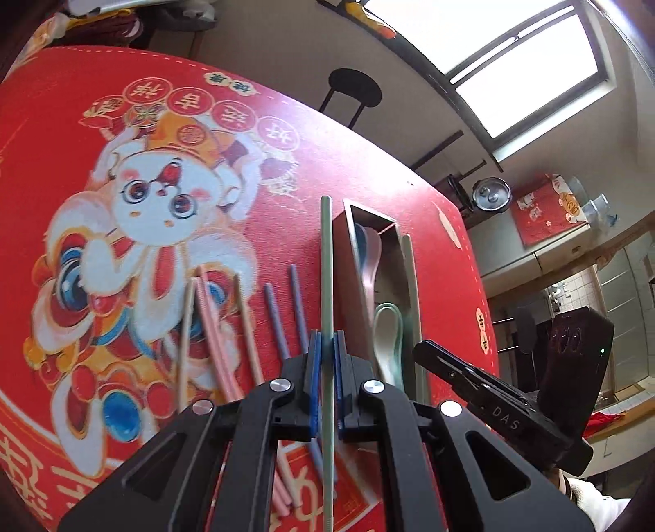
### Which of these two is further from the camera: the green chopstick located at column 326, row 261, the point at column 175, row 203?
The point at column 175, row 203.

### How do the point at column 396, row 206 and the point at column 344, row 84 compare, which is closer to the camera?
The point at column 396, row 206.

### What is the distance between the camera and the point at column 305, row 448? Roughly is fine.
19 centimetres.

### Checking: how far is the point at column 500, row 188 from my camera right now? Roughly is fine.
126 centimetres.

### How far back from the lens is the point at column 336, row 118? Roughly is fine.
111 centimetres.

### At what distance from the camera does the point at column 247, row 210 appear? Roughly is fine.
25 centimetres.

